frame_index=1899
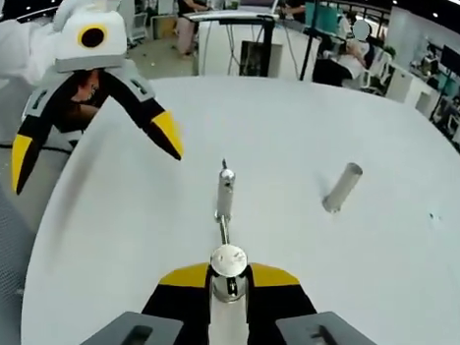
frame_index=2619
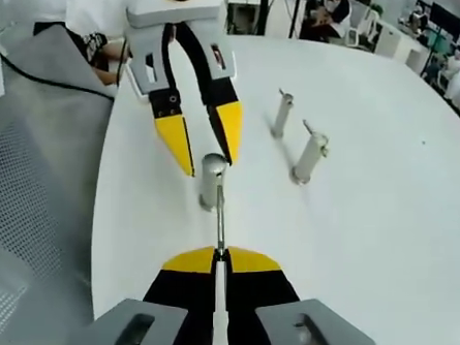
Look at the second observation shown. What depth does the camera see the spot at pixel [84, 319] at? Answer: roughly 14.0 centimeters
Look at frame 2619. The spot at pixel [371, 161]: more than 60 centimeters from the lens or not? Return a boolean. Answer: false
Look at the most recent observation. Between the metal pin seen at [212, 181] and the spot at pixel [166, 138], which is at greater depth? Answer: the metal pin seen at [212, 181]
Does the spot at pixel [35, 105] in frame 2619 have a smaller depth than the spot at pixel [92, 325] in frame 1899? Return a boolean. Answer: false
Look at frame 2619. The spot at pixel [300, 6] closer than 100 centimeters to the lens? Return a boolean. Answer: false
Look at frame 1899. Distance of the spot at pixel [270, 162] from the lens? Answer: roughly 28.1 centimeters
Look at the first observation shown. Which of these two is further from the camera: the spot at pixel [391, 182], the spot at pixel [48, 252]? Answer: the spot at pixel [391, 182]
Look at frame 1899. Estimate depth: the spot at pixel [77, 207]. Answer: roughly 20.0 centimeters
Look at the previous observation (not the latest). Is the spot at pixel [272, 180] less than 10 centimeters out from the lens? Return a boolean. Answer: false
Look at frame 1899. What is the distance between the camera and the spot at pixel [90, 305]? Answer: roughly 12.8 centimeters
